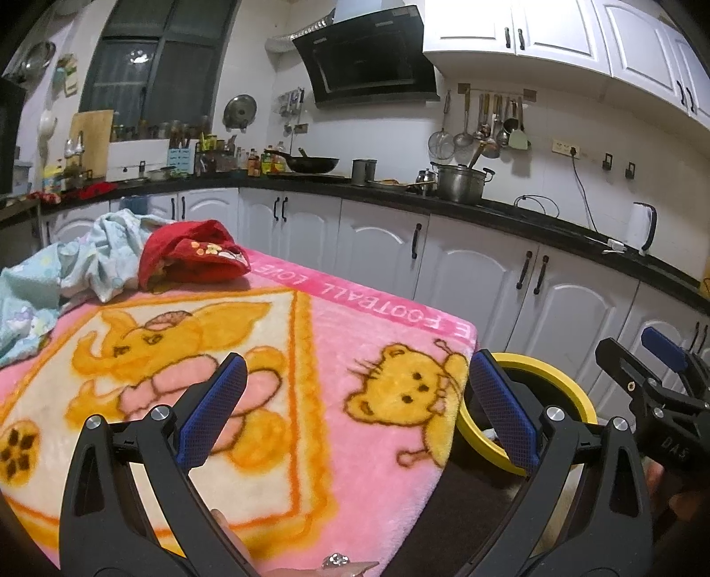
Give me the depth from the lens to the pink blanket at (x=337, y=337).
37.7 centimetres
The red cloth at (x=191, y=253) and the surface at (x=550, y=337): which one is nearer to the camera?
the red cloth at (x=191, y=253)
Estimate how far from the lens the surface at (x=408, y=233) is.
96.9 centimetres
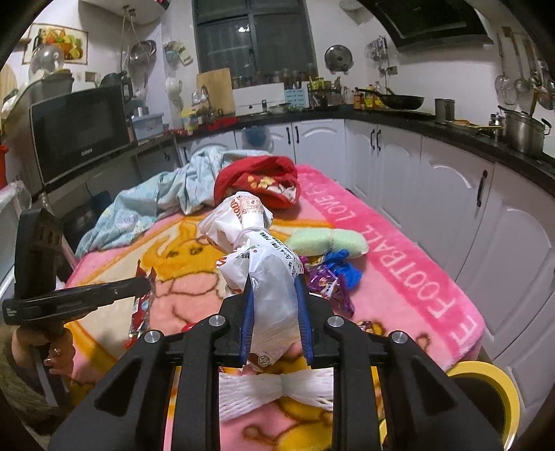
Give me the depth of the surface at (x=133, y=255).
41.5 centimetres
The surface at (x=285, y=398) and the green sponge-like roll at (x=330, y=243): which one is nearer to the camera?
the surface at (x=285, y=398)
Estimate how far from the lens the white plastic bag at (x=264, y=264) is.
10.8 centimetres
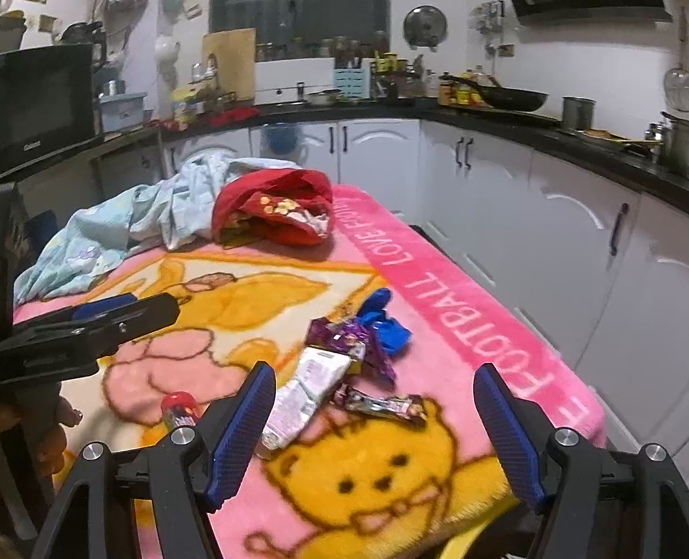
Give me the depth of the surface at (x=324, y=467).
23.1 centimetres
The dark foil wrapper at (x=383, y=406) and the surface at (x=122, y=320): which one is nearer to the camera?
the surface at (x=122, y=320)
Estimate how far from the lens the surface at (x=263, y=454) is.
23.6 centimetres
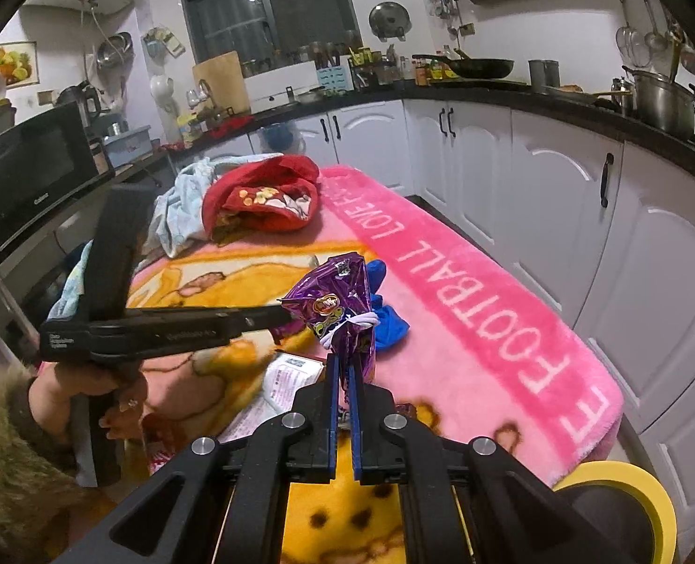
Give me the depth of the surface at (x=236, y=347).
27.6 centimetres
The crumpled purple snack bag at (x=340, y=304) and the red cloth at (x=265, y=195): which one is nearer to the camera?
the crumpled purple snack bag
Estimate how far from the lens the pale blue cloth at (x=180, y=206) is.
48.9 centimetres
